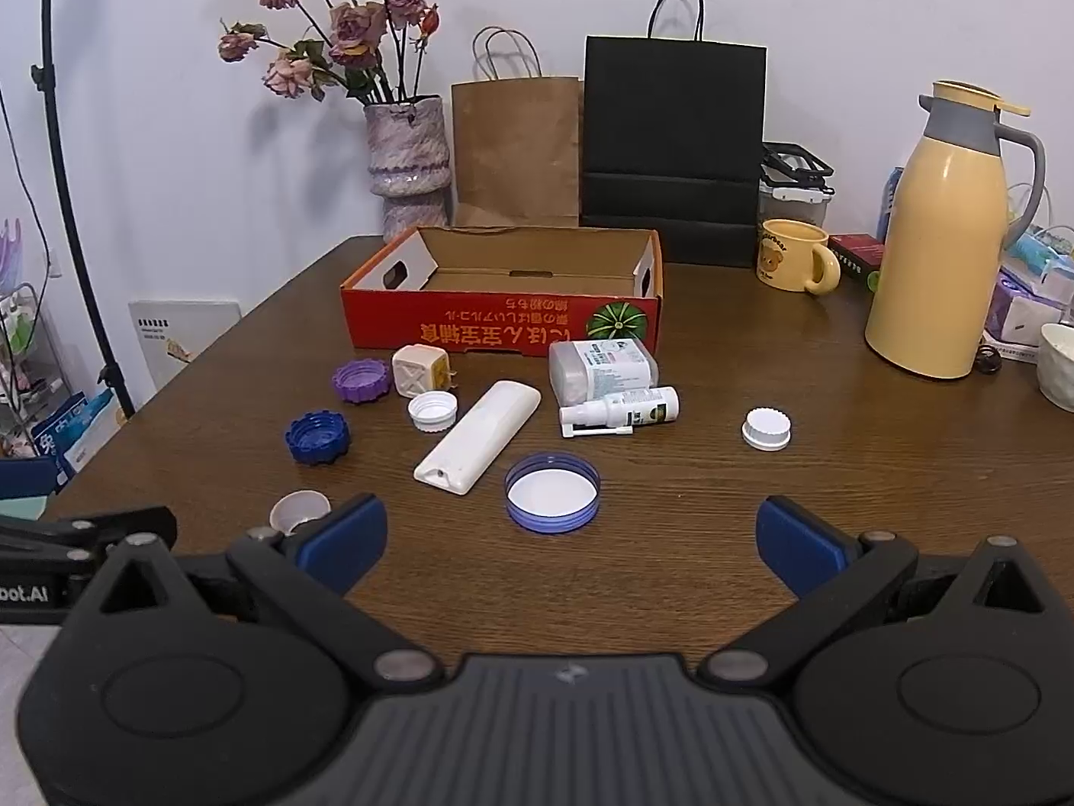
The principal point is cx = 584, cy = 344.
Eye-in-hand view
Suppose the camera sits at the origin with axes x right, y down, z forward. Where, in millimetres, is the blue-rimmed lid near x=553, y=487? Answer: (-15, 89, 402)
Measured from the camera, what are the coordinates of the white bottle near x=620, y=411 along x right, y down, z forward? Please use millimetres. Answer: (37, 39, 455)
